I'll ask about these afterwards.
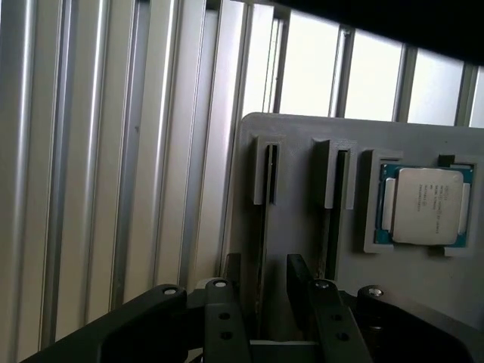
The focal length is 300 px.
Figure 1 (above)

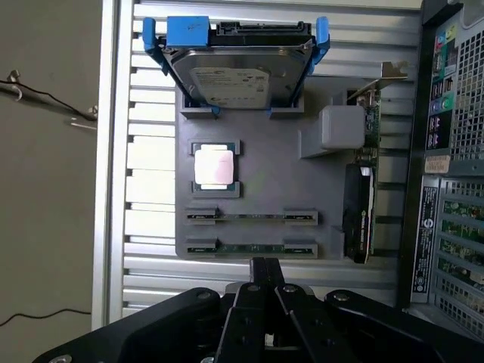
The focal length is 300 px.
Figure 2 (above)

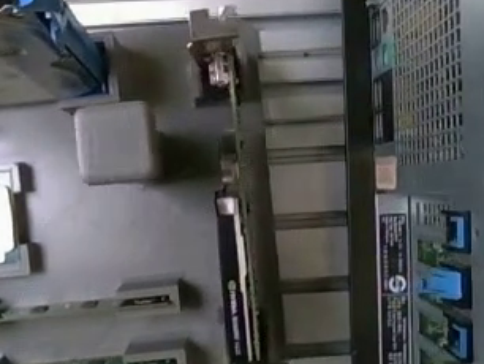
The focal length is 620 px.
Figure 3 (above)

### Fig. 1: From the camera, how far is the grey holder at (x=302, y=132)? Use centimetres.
I'd estimate 17.2 cm.

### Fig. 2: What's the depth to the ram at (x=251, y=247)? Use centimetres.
Somewhere near 33.5 cm.

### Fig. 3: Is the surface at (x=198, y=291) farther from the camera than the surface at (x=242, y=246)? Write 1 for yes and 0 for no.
1

